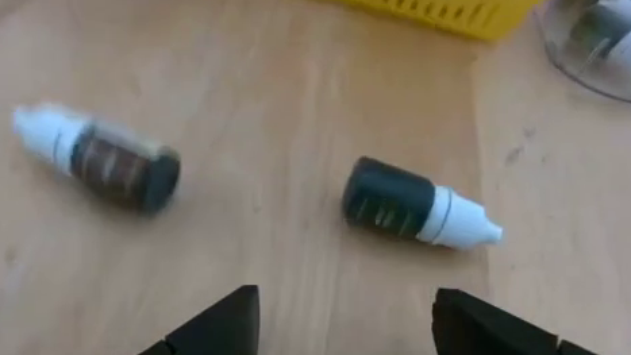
**Question:** Which direction on screen, down or up, brings the small dark dropper bottle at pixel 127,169 to the white cap at pixel 460,227?
A) up
B) down
**Answer:** B

**Question:** Toward which side of the frame must the yellow basket at pixel 472,8 be moved to get to the small dark dropper bottle? Select left or right.
A) right
B) left
**Answer:** B

**Question:** Going from the white cap at pixel 460,227 to the yellow basket at pixel 472,8, what are the camera-frame left/right, up/down and forward/back distances?
A) 3.2 cm left, 10.2 cm down, 7.1 cm forward
B) 3.2 cm right, 10.2 cm down, 7.1 cm forward
C) 3.2 cm left, 10.2 cm up, 7.1 cm forward
D) 3.2 cm right, 10.2 cm up, 7.1 cm forward
**Answer:** D

**Question:** I'm curious, is the white cap at pixel 460,227 narrower than 3 cm?
A) Yes
B) No
**Answer:** A

